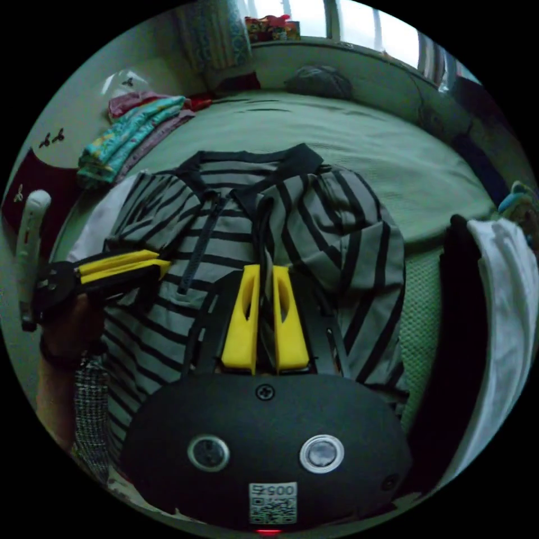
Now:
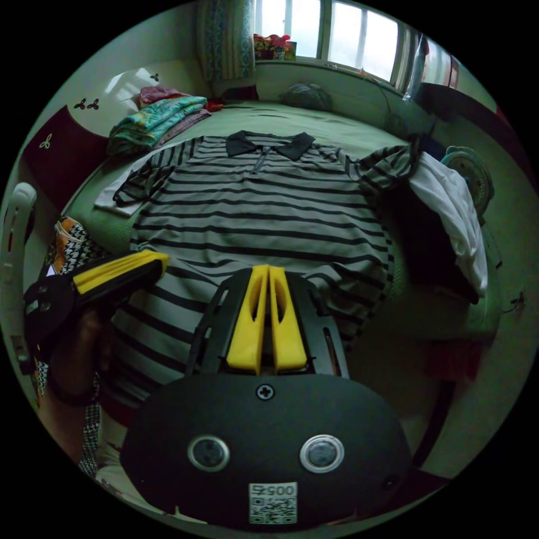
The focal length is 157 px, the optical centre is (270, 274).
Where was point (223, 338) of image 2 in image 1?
on the gripper
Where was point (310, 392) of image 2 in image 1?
on the gripper
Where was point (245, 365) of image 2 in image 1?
on the gripper
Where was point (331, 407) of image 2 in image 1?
on the gripper
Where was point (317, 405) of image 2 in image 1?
on the gripper
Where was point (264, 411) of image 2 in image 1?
on the gripper
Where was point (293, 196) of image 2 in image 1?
hidden
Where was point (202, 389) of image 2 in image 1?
on the gripper
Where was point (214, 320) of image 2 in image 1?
on the gripper
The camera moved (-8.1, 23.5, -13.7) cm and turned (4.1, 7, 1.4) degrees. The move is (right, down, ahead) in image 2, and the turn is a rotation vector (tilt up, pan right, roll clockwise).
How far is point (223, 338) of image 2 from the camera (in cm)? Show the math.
Match in image 1: it moves with the camera, so can't triangulate
Estimated depth ≈ 6.7 cm
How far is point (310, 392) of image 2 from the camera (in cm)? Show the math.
Match in image 1: it moves with the camera, so can't triangulate
Estimated depth ≈ 4.4 cm
